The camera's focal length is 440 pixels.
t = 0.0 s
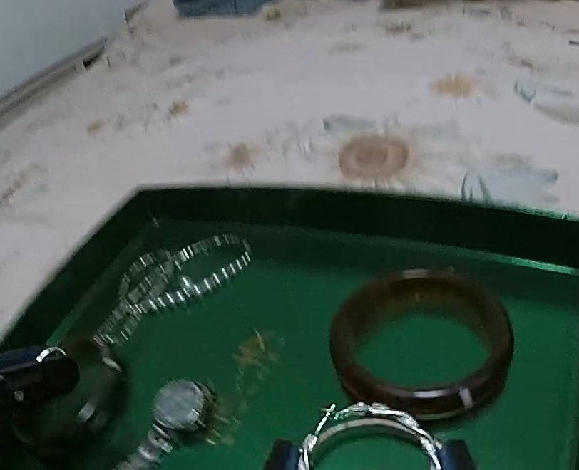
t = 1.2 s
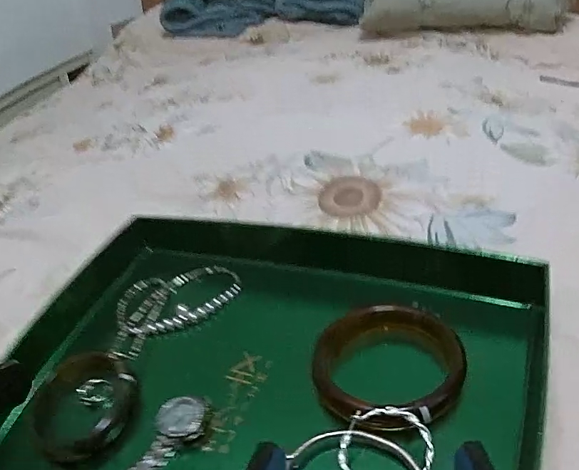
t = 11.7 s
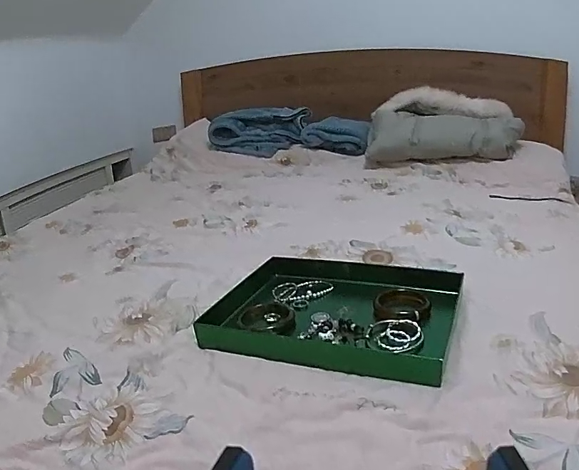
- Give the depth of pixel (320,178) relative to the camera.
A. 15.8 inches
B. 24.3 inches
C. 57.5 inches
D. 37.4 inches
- C
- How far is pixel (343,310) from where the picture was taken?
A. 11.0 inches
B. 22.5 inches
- B
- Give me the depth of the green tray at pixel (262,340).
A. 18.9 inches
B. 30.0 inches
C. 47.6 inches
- A
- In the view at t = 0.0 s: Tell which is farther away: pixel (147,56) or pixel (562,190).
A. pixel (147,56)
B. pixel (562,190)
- A
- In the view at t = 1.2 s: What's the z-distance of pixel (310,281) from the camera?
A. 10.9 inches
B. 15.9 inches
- A
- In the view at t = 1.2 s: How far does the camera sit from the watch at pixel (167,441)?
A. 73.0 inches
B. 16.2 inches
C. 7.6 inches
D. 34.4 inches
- C
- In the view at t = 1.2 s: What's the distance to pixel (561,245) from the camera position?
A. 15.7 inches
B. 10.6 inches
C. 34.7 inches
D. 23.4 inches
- B
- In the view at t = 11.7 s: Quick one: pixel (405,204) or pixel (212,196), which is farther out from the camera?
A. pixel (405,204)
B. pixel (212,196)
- B
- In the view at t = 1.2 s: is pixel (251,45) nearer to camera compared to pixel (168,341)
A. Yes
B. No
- B
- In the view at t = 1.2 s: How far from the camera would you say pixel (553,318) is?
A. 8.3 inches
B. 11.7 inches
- A
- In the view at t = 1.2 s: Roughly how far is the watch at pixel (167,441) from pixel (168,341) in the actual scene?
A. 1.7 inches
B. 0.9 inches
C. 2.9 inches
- C
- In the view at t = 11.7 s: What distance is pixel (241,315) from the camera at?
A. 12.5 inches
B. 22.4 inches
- B
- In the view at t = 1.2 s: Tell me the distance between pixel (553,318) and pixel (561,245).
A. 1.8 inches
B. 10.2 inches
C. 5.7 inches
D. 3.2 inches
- D
